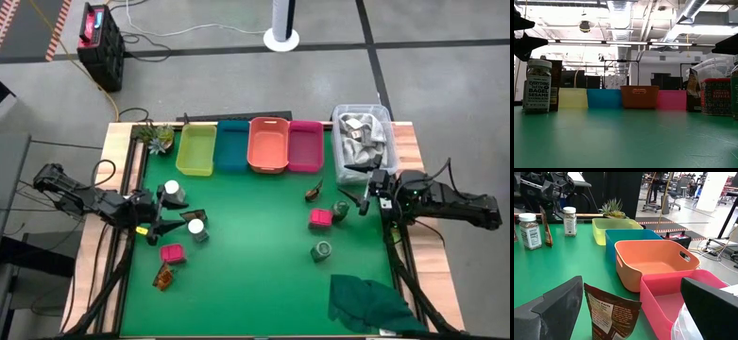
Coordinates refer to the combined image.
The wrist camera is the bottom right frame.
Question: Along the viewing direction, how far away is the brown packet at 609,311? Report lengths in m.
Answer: 0.175 m

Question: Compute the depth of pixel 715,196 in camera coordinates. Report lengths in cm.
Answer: 527.4 cm

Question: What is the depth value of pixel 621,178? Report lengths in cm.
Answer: 216.3 cm

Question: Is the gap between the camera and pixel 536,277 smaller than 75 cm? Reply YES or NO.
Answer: YES

